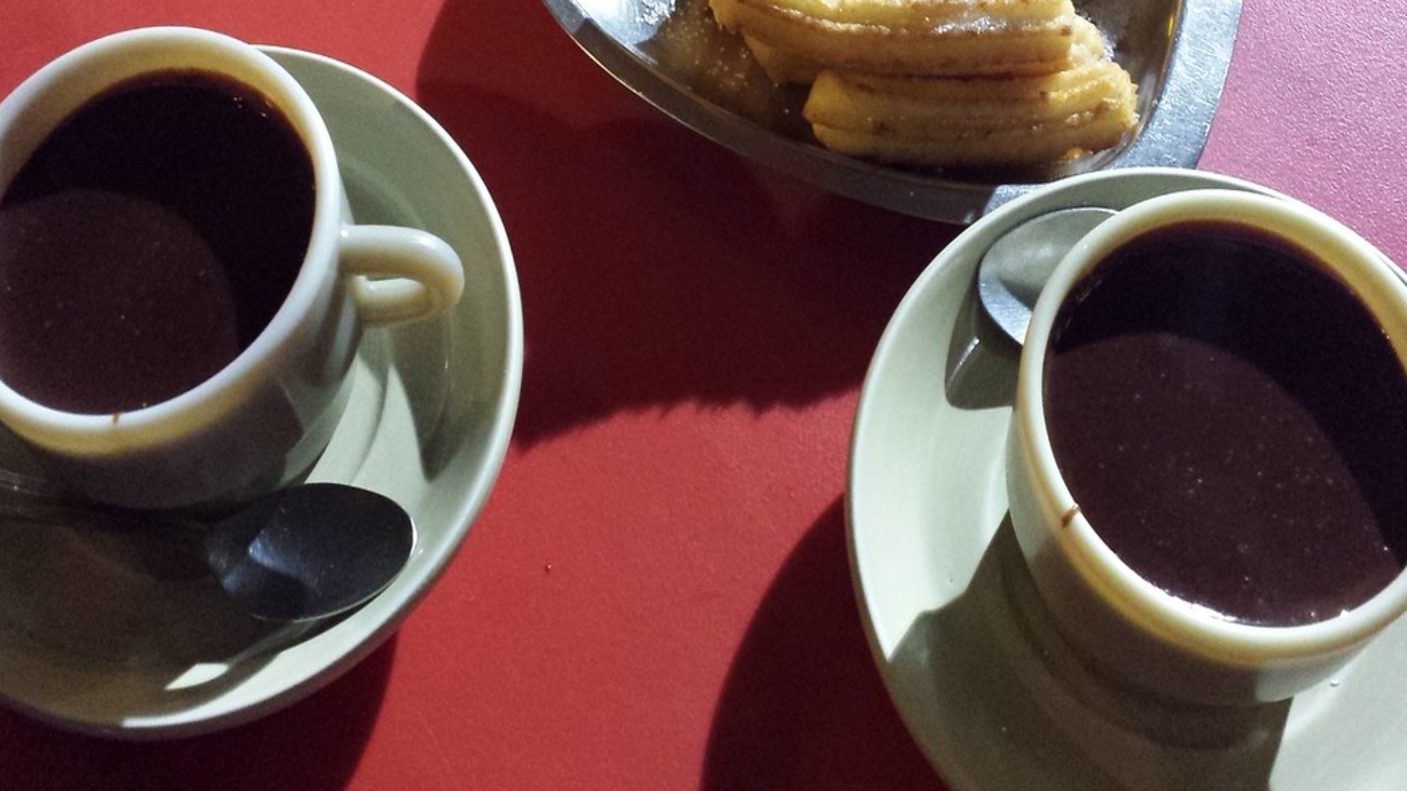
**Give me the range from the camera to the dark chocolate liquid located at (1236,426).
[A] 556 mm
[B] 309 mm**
B

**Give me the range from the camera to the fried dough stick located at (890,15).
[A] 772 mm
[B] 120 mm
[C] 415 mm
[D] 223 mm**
C

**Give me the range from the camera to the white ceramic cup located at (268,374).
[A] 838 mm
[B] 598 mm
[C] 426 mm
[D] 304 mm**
D

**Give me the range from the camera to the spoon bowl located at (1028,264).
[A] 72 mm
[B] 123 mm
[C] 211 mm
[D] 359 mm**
D

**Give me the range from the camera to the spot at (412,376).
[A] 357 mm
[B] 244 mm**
A

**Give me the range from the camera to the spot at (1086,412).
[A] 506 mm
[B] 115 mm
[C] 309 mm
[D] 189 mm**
C

